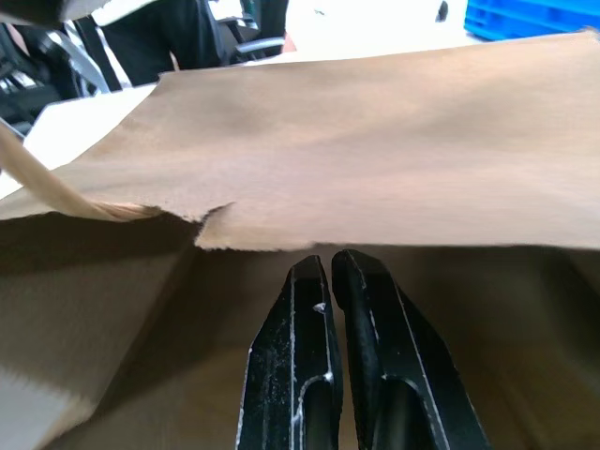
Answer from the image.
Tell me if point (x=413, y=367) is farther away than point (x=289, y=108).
no

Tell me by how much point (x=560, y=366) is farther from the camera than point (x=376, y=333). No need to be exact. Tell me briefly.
The depth of point (x=560, y=366) exceeds that of point (x=376, y=333) by 35 millimetres.

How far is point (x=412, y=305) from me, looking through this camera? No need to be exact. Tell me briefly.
From the viewpoint of this photo, point (x=412, y=305) is 72 millimetres away.

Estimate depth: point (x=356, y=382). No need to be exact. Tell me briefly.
Along the camera's viewing axis, point (x=356, y=382) is 67 millimetres out.

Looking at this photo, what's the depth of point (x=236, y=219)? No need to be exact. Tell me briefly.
Point (x=236, y=219) has a depth from the camera of 70 millimetres.

